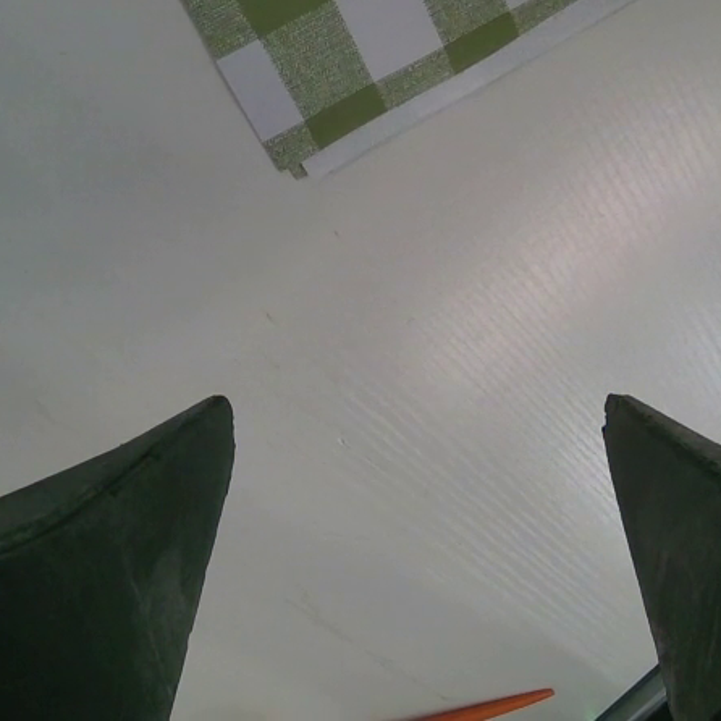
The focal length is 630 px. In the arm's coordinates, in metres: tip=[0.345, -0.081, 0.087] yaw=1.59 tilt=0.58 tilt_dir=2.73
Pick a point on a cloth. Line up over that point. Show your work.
Cloth: pixel (327, 37)
Going straight down, the gripper lands at: (362, 315)
Offset right in the image ≈ -0.007 m
Offset up in the image ≈ 0.087 m
Image right, in the arm's axes = (cos(yaw), sin(yaw)) = (cos(1.59), sin(1.59)) = (-0.019, 1.000)
Image up, in the arm's axes = (-sin(yaw), cos(yaw)) = (-1.000, -0.019)
Move = offset right × image right + offset up × image up = -0.007 × (-0.019, 1.000) + 0.087 × (-1.000, -0.019) = (-0.087, -0.009) m
Goal = tip + move = (0.345, -0.081) + (-0.087, -0.009) = (0.258, -0.090) m
Distance to move = √((-0.087)² + (-0.009)²) = 0.087 m
Lined up before the move (within 0.02 m)? 0.087 ≥ 0.02, so no
